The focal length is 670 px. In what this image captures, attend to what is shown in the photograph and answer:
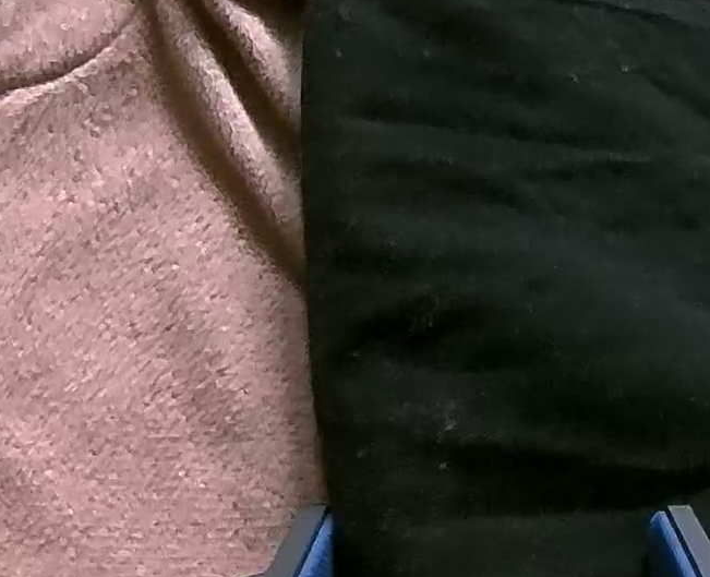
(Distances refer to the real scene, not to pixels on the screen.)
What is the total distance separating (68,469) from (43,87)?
0.089 m

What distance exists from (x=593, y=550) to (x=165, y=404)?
0.086 meters

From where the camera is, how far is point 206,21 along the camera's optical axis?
15.6 cm

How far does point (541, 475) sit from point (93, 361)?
8.9cm

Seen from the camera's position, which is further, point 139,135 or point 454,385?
point 139,135

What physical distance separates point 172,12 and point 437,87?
72 mm

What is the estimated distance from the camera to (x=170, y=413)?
12.6cm

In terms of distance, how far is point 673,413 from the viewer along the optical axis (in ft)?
0.389

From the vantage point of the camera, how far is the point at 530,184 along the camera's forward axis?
136mm

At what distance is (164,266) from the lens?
0.448 feet

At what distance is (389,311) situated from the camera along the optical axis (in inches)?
4.77

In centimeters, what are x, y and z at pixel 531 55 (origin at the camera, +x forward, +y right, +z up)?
(14.6, 3.9, 5.5)

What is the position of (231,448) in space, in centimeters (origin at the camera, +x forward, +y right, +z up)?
(12.6, -2.5, -3.0)

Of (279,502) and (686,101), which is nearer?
(279,502)

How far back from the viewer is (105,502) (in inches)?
4.59

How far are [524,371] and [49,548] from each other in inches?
3.79

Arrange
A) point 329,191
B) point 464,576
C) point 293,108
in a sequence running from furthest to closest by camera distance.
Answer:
point 293,108, point 329,191, point 464,576

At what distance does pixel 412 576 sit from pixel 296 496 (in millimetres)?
30

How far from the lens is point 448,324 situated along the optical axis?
0.121 meters

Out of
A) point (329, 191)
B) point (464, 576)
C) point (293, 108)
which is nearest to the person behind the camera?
point (464, 576)

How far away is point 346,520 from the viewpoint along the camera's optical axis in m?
0.112

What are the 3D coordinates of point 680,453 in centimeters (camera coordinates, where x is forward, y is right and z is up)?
(11.8, 6.4, -3.3)
